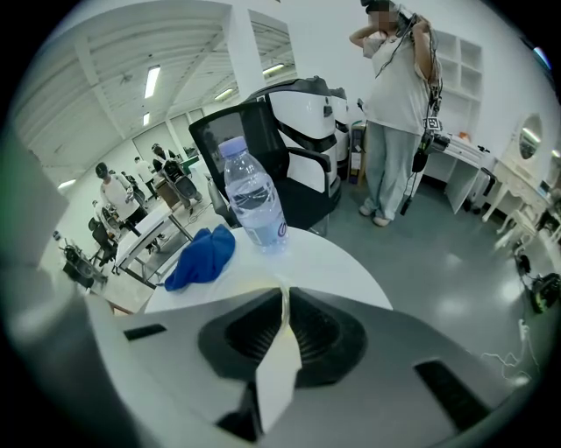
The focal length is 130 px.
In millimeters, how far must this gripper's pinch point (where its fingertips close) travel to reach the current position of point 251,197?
104

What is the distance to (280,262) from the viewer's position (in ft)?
0.75

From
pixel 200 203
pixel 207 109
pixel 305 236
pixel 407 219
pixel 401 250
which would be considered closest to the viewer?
pixel 305 236

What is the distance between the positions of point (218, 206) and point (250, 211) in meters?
0.34

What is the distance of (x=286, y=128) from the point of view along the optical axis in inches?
28.52

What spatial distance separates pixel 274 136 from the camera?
712 millimetres

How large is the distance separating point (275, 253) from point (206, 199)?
2770mm

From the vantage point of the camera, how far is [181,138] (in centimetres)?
405.3

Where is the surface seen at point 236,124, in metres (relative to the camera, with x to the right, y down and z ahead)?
(-0.282, -0.556, 0.617)

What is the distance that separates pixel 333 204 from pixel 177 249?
4.535 feet

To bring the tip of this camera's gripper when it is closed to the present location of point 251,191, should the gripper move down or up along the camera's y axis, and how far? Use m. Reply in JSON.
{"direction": "up", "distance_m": 0.091}

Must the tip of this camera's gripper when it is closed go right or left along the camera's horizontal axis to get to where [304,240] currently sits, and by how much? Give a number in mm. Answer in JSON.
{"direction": "right", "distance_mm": 43}

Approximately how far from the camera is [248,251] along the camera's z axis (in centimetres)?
25.7

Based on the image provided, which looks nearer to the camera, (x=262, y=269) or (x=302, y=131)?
(x=262, y=269)

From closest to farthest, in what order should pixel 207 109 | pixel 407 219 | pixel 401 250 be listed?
1. pixel 401 250
2. pixel 407 219
3. pixel 207 109

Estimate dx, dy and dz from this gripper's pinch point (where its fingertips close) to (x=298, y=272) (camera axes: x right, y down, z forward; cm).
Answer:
(2.7, 2.9, 10.2)

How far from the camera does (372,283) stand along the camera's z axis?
0.17m

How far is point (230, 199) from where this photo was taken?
0.541 feet

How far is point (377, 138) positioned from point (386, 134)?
81 mm

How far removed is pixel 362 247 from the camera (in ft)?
2.98

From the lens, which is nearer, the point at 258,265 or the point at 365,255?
the point at 258,265

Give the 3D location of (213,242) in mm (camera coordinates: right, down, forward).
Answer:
(-144, 40, 241)

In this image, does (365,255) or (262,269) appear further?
(365,255)

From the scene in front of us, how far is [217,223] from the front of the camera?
1774 mm

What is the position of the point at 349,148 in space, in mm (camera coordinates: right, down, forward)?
(758, -896, 1370)

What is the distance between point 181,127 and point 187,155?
121.7 centimetres

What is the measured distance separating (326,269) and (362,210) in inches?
44.09
